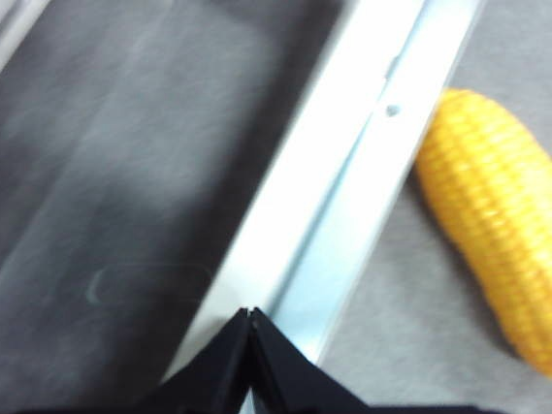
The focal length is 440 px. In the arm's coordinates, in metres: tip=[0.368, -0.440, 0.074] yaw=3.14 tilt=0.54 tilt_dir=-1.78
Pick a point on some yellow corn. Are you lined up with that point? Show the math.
Yellow corn: pixel (484, 170)
Where the gripper would land: (235, 330)
Offset right in the picture ≈ 0.090 m
Offset up in the picture ≈ 0.059 m
Picture right, in the arm's axes = (cos(yaw), sin(yaw)) = (cos(3.14), sin(3.14)) = (-1.000, 0.002)
Picture up, in the arm's axes = (-sin(yaw), cos(yaw)) = (-0.002, -1.000)
Move = offset right × picture right + offset up × picture up = 0.090 × (-1.000, 0.002) + 0.059 × (-0.002, -1.000) = (-0.090, -0.059) m
Target = tip + move = (0.368, -0.440) + (-0.090, -0.059) = (0.278, -0.499) m
Distance to move = √((-0.090)² + (-0.059)²) = 0.108 m
Lined up (within 0.02 m)? 0.108 ≥ 0.02, so no
